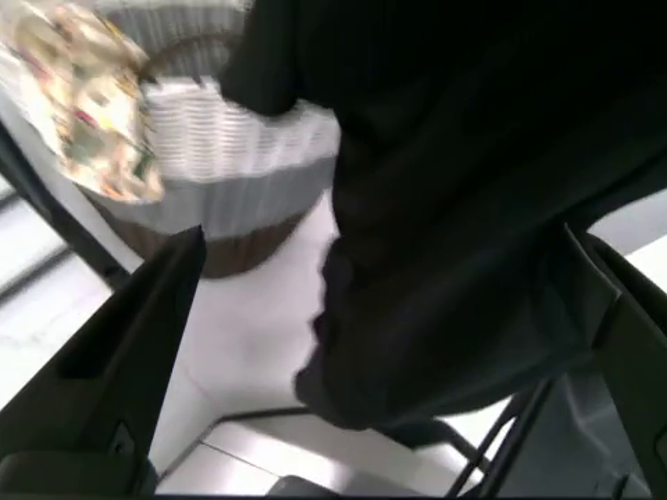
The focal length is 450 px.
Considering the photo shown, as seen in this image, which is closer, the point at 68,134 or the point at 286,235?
the point at 68,134

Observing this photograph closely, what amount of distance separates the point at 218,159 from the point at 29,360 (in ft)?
1.552

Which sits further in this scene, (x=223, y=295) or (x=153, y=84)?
(x=223, y=295)

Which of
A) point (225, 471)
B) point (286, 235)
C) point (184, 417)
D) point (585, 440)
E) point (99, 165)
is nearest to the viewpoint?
point (585, 440)

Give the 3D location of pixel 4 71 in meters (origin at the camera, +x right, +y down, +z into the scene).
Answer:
(-0.284, -0.155, 0.393)

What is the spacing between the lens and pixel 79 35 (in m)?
0.323

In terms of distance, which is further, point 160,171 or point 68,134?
point 160,171

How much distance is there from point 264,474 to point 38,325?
0.481 m

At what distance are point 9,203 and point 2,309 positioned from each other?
0.630 ft

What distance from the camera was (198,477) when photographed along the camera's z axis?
1.507 feet

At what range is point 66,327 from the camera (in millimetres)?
725

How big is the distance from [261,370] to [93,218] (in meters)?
0.399

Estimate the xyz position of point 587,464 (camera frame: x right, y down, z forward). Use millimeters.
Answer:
(182, 154, 317)

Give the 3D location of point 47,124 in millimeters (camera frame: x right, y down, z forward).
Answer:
(-238, -105, 379)

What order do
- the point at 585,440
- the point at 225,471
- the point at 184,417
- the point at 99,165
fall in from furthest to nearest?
the point at 184,417 → the point at 225,471 → the point at 99,165 → the point at 585,440

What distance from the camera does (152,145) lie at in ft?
1.436

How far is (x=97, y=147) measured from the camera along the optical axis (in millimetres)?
389

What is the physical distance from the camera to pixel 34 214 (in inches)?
31.11

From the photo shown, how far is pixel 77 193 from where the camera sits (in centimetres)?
81.3

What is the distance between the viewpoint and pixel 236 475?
467 millimetres

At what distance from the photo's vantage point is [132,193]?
46.6 cm

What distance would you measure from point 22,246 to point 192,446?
0.516m

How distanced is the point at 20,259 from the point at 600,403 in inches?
33.14
